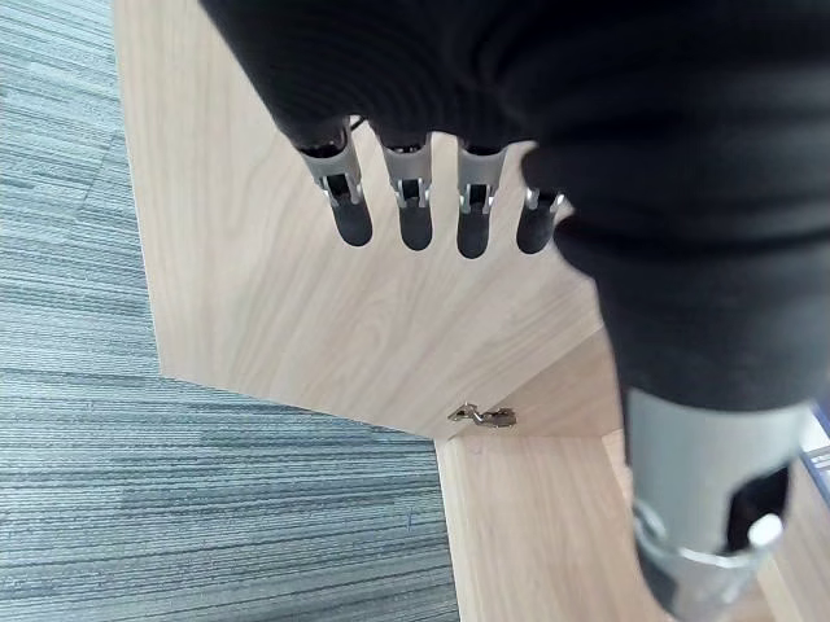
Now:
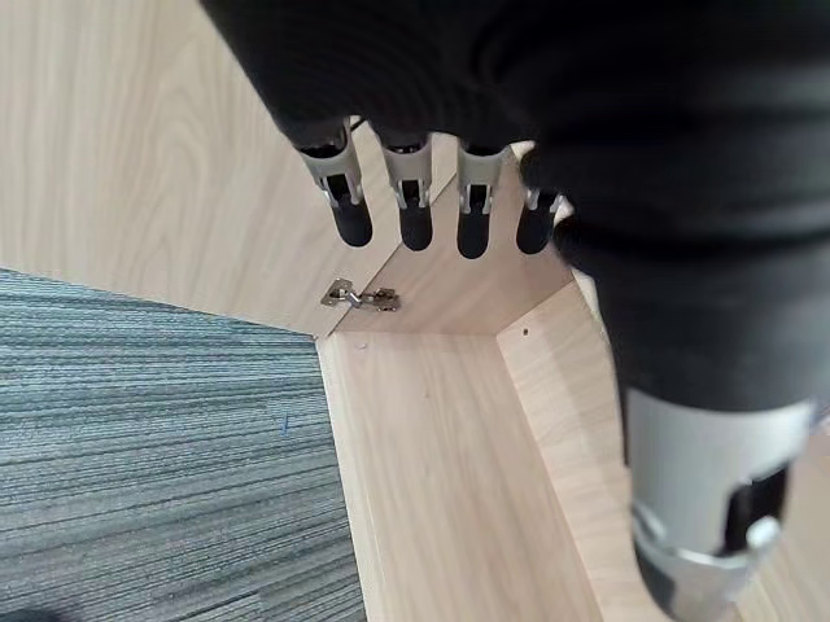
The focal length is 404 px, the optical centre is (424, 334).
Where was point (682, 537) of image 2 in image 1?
on the gripper
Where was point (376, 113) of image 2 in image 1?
on the gripper
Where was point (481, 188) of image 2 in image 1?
on the gripper
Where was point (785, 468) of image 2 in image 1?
on the gripper
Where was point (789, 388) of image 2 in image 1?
on the gripper
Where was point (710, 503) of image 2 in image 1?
on the gripper
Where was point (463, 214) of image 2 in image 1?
on the gripper
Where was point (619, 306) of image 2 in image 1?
on the gripper
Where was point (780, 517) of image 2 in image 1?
on the gripper
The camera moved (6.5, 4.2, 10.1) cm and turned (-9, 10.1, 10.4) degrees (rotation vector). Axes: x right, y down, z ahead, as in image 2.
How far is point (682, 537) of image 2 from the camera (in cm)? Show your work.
Match in image 1: it moves with the camera, so can't triangulate
Estimated depth ≈ 7.3 cm
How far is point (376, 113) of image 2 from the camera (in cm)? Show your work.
Match in image 1: it moves with the camera, so can't triangulate
Estimated depth ≈ 7.6 cm
